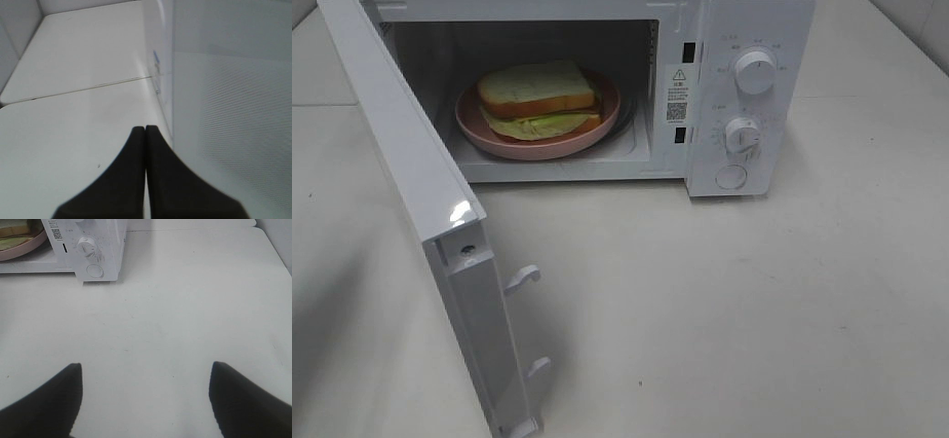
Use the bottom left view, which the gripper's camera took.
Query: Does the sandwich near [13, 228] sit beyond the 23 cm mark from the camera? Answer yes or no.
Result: yes
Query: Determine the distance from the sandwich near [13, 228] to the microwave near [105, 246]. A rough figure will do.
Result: 23 cm
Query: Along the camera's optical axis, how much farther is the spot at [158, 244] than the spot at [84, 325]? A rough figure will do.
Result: 18 cm
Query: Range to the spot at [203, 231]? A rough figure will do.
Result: 67 cm
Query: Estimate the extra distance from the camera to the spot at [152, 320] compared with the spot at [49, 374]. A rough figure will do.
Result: 7 cm
